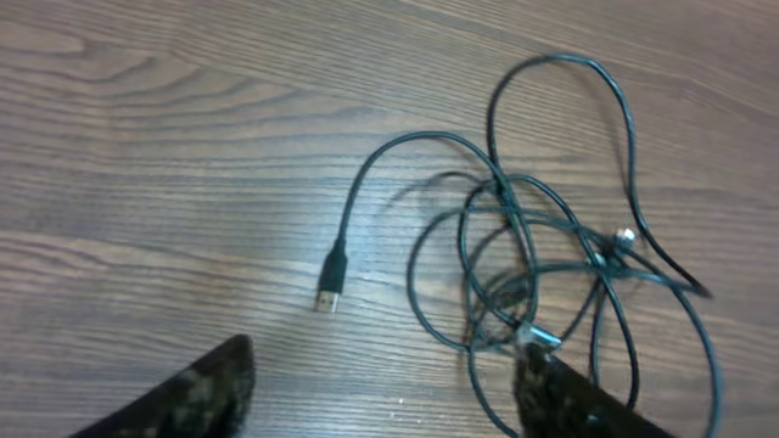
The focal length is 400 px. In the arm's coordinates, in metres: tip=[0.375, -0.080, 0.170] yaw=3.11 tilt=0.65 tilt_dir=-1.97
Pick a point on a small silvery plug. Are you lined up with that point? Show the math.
Small silvery plug: at (328, 295)
Where the gripper would land, going straight down: (317, 306)
Offset right in the picture: about 0.007 m
Offset up in the picture: about 0.008 m
Picture right, in the arm's axes = (cos(yaw), sin(yaw)) = (cos(3.11), sin(3.11)) = (-1.000, 0.032)
Picture up, in the arm's axes = (-sin(yaw), cos(yaw)) = (-0.032, -1.000)
Move = offset right * picture right + offset up * picture up = 0.007 * (-1.000, 0.032) + 0.008 * (-0.032, -1.000) = (-0.007, -0.008) m
Target = tip + move = (0.375, -0.080) + (-0.007, -0.008) = (0.368, -0.088) m
Distance to move = sqrt((-0.007)^2 + (-0.008)^2) = 0.011 m
Lined up (within 0.02 m)? 0.011 < 0.02, so yes
